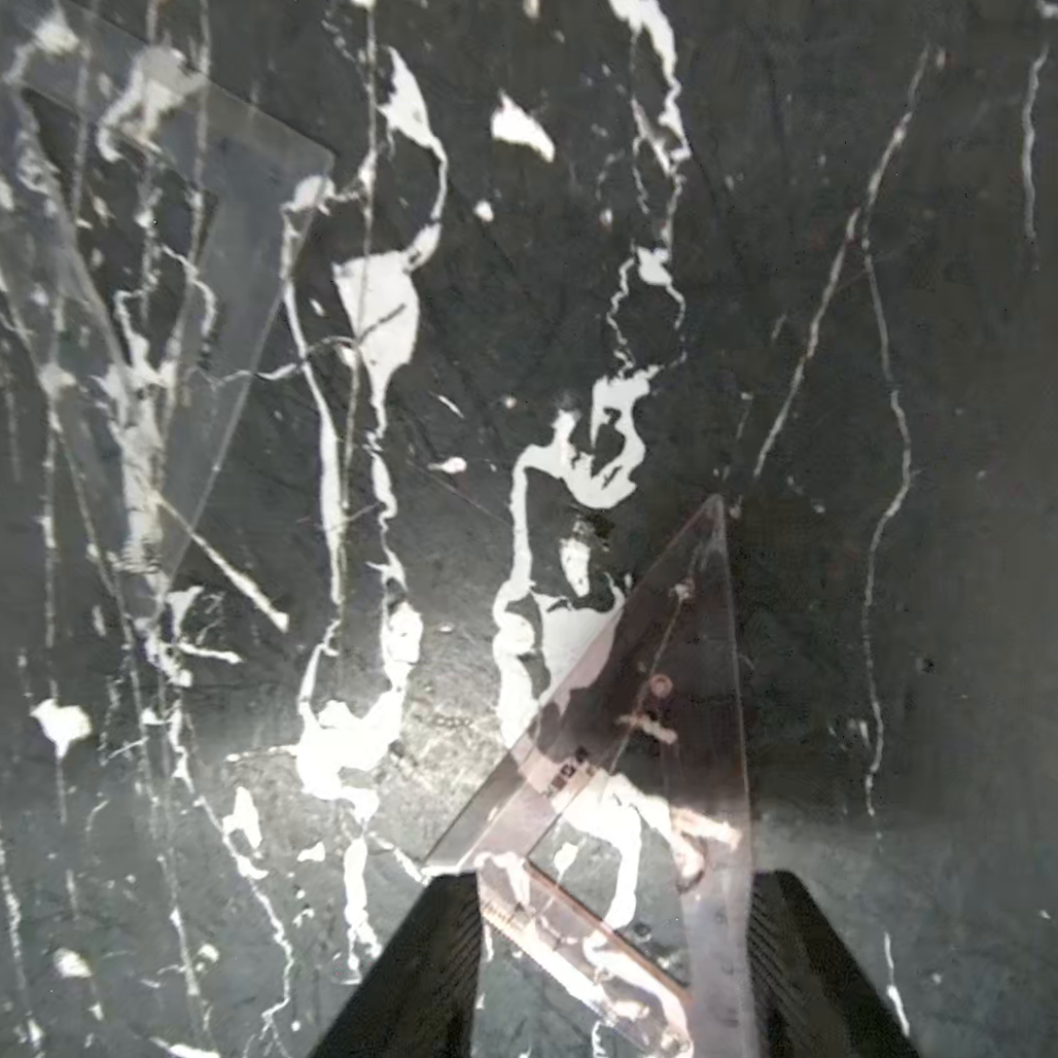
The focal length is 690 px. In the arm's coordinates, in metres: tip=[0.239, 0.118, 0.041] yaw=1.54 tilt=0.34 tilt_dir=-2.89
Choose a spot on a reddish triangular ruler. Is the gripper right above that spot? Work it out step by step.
Reddish triangular ruler: at (648, 696)
Where the gripper would land: (662, 785)
Error right in the picture: about -0.002 m
Error up in the picture: about 0.016 m
Picture right, in the arm's axes = (cos(yaw), sin(yaw)) = (cos(1.54), sin(1.54)) = (0.031, 1.000)
Picture up, in the arm's axes = (-sin(yaw), cos(yaw)) = (-1.000, 0.031)
Move = error right * picture right + error up * picture up = -0.002 * (0.031, 1.000) + 0.016 * (-1.000, 0.031) = (-0.016, -0.002) m
Target = tip + move = (0.239, 0.118) + (-0.016, -0.002) = (0.223, 0.116) m
Distance to move = sqrt((-0.016)^2 + (-0.002)^2) = 0.016 m
Lined up (within 0.02 m)? 0.016 < 0.02, so yes
